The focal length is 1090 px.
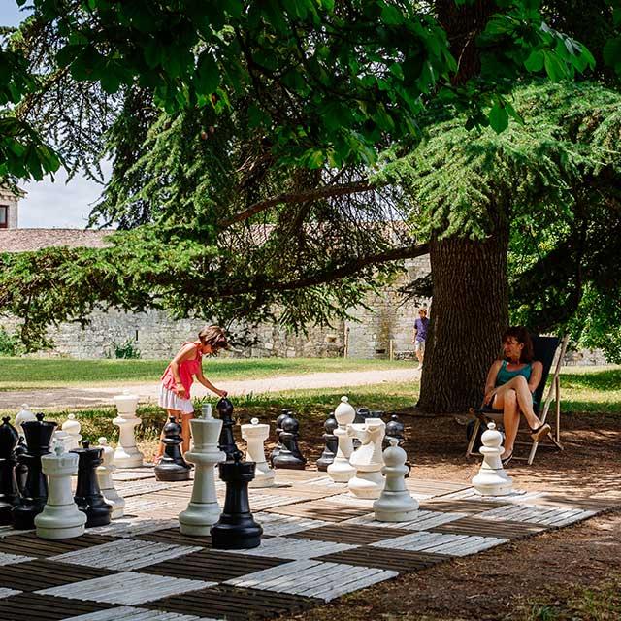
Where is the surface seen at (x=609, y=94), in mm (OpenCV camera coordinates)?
(2427, -1751, 8852)

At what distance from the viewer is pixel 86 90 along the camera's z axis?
11.9 metres

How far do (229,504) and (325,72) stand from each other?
2.46 metres

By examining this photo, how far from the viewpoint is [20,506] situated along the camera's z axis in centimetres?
589

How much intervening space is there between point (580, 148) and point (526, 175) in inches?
21.3

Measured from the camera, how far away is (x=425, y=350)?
11891 millimetres

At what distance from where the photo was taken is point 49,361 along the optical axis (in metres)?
27.3

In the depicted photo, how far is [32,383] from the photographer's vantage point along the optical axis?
65.4ft

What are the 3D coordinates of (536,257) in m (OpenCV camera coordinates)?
(4.10, -0.96, 19.86)

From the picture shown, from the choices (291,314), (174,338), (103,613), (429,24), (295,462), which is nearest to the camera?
(103,613)

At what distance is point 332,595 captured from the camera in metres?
4.43

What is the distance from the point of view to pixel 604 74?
11.2 m

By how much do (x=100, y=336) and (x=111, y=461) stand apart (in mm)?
23721

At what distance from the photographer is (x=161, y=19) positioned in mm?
4516

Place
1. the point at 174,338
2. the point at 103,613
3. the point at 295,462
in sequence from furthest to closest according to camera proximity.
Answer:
1. the point at 174,338
2. the point at 295,462
3. the point at 103,613

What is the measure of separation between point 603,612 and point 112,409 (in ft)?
34.1

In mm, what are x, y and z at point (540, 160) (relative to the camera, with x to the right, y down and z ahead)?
(1745, -1135, 8266)

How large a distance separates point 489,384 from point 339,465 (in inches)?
69.4

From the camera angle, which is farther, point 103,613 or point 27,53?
point 27,53

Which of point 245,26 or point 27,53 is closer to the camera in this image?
point 245,26

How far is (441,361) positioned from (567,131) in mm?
3444

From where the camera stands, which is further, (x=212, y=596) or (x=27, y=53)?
(x=27, y=53)

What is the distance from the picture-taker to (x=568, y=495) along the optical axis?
7.25m
